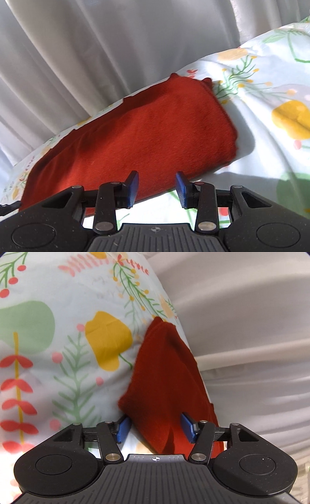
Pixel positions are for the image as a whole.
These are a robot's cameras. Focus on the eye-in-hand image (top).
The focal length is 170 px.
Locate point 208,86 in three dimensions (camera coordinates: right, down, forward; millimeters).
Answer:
(83, -62, 256)

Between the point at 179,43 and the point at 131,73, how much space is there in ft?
0.475

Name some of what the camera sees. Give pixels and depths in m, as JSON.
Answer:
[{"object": "flowered sheet", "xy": [270, 153], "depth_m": 0.149}, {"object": "curtain", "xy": [83, 34], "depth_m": 0.344}]

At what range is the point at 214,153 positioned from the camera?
0.170 metres

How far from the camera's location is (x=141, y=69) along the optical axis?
1.369 feet

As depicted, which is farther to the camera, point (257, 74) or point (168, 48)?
point (168, 48)

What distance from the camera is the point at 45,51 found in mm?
318

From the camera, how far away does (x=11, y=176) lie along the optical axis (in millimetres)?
575

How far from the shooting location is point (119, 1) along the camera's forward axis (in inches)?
11.81

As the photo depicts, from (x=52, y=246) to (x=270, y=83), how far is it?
286 mm

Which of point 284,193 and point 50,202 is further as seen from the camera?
point 284,193

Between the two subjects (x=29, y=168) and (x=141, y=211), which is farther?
(x=29, y=168)

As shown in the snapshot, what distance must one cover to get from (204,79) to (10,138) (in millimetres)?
732

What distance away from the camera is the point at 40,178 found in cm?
30.2

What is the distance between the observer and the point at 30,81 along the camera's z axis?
39.4 cm

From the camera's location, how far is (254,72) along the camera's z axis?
0.242 m

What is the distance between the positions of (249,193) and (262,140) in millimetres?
114

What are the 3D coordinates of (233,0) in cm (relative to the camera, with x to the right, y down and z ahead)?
(19.0, -30.9, 30.8)
